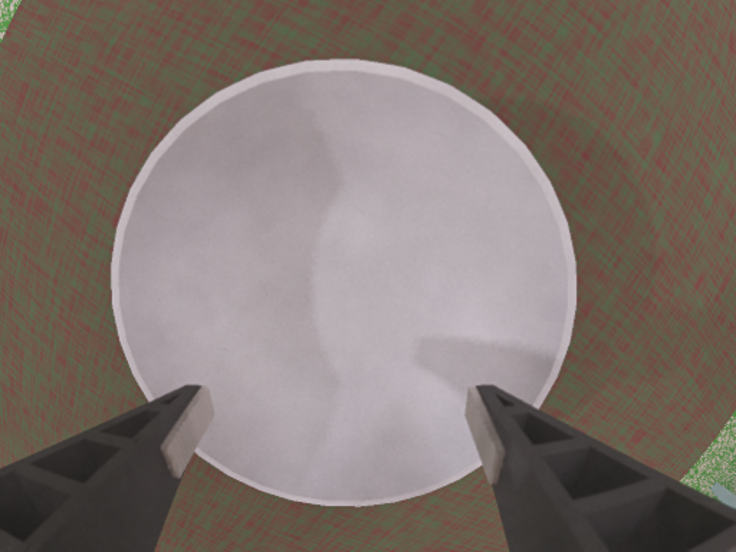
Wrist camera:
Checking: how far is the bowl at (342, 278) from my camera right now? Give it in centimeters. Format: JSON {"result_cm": 13.5}
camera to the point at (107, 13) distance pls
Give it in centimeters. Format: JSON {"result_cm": 10.9}
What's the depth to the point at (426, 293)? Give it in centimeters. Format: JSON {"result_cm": 13.7}
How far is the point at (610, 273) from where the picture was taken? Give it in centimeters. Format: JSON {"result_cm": 13.9}
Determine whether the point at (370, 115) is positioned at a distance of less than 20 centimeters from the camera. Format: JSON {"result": true}
